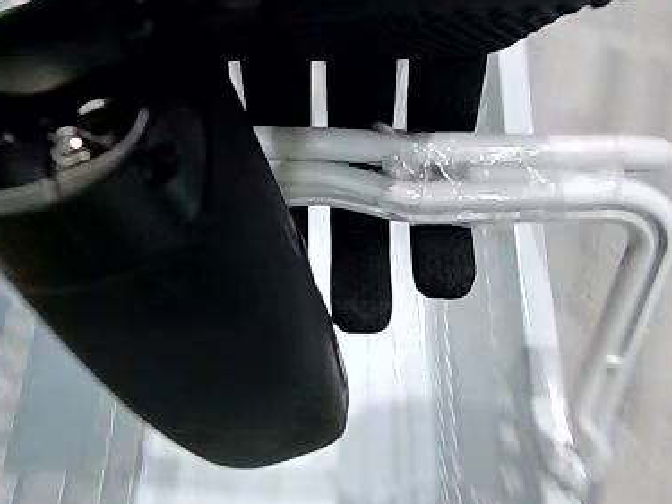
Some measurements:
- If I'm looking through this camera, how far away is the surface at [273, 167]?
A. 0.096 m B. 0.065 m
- A.
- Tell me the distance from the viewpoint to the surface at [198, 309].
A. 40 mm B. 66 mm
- B.
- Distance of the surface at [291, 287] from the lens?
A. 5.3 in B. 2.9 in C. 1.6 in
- B.
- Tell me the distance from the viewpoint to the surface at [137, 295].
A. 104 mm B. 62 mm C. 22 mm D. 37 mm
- B.
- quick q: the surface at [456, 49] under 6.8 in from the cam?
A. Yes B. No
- A.
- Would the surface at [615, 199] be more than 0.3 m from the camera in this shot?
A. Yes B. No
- B.
